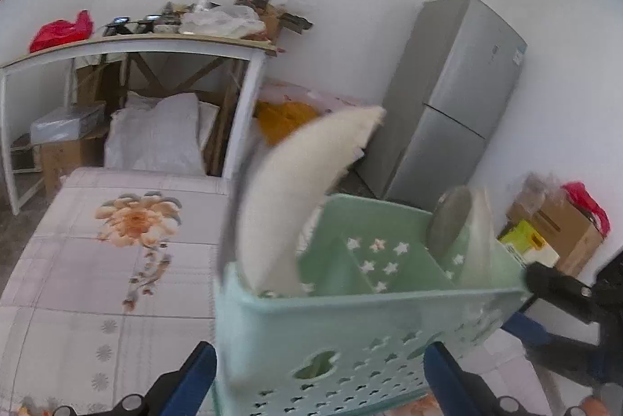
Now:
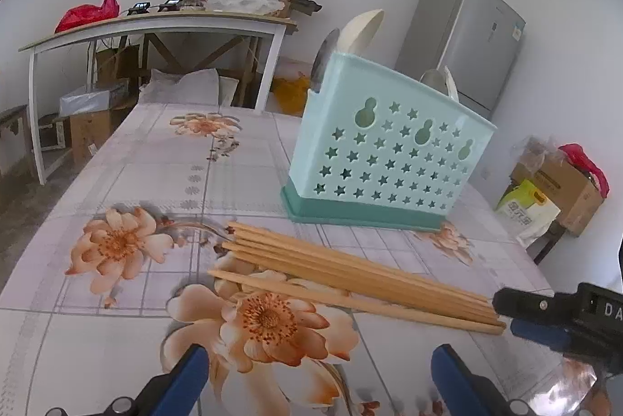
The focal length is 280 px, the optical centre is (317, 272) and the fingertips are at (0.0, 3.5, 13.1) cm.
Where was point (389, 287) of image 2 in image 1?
out of view
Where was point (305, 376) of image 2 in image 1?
out of view
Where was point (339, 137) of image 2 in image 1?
[269, 393]
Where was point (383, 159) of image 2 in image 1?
[349, 388]
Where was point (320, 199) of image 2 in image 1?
out of view
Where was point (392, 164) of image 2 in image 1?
[363, 386]
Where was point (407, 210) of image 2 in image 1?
[384, 400]
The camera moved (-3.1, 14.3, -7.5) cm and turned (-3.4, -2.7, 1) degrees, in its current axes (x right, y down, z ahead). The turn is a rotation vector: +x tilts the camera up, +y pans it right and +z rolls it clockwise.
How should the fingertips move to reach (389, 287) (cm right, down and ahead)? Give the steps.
Match in image 1: out of view, so can't triangulate
Depth ≈ 19.3 cm
Right of the camera = (x - centre x) × depth / focal length = (389 - 317) × 19.3 / 280 = 5.0 cm
Down from the camera = (y - centre y) × depth / focal length = (287 - 272) × 19.3 / 280 = 1.0 cm
From the fingertips = (right, down, depth) - fingertips = (5.0, 1.0, 19.3) - (0.0, 3.5, 13.1) = (5.0, -2.5, 6.2) cm
Would closing now pinch that exact spot? no
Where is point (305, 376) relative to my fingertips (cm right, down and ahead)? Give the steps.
Match in image 1: out of view, so can't triangulate
Depth ≈ 13.6 cm
Right of the camera ≈ -0.6 cm
Down from the camera ≈ 5.3 cm
From the fingertips = (right, down, depth) - fingertips = (-0.6, 5.3, 13.6) - (0.0, 3.5, 13.1) = (-0.6, 1.8, 0.5) cm
Would closing now pinch that exact spot? no
